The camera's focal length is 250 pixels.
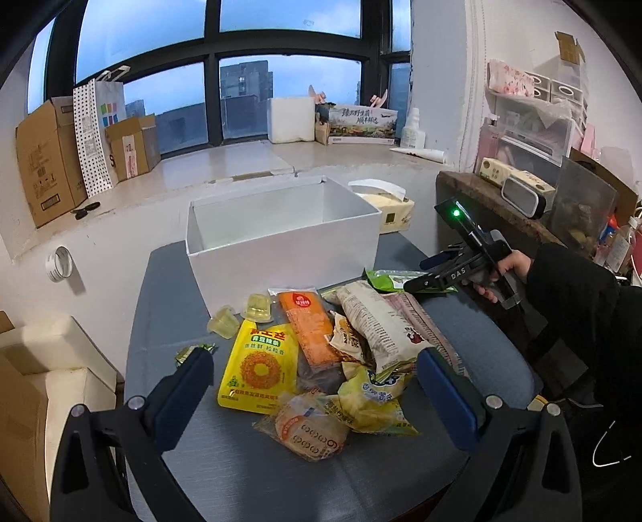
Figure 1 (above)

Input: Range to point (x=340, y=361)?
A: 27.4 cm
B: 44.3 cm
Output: A
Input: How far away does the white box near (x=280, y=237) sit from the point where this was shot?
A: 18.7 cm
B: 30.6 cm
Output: B
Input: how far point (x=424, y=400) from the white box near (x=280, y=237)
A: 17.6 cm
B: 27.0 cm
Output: B
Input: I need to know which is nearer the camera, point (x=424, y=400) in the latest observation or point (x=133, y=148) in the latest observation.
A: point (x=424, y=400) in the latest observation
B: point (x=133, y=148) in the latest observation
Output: A
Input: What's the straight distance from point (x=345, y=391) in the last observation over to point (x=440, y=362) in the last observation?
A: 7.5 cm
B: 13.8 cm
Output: B
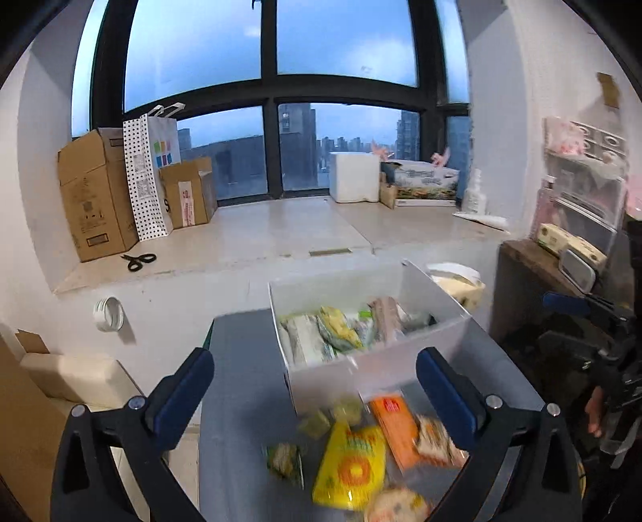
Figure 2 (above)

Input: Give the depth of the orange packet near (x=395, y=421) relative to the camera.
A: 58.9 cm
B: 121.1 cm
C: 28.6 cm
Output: C
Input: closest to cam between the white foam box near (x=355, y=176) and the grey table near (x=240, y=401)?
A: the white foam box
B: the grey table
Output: B
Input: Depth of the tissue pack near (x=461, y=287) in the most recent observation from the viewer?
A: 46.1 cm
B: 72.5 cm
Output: A
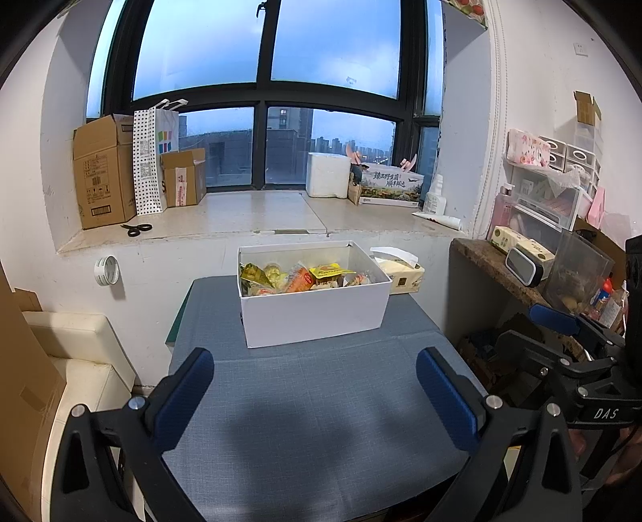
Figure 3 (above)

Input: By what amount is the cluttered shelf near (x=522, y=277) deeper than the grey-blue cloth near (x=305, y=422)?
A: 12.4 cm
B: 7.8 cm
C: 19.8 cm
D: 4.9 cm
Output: C
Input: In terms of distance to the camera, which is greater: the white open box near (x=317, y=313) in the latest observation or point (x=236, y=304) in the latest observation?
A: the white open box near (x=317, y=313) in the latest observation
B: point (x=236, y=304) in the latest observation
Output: B
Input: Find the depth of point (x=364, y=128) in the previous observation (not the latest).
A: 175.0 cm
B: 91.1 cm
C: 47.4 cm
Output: B
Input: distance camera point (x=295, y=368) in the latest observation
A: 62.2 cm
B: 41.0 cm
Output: B
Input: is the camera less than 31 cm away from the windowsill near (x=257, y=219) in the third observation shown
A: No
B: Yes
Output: A
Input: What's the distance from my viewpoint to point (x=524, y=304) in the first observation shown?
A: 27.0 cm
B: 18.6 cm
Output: A
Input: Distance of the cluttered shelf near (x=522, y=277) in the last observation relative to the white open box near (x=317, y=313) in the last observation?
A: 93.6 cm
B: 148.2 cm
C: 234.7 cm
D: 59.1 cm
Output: D
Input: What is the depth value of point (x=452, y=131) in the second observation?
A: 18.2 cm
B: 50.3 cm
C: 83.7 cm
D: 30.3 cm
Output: C
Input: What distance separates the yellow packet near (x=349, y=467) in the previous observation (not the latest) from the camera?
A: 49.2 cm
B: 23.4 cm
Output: B
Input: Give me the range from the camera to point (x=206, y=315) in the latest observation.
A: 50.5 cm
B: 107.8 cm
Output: A
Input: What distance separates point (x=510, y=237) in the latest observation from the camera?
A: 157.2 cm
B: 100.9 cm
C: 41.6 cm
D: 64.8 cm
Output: D
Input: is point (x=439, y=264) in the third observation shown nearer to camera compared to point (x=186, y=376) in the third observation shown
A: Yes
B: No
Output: B
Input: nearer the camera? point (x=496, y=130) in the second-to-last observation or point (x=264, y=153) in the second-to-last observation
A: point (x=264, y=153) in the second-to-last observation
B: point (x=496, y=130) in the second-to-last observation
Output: B
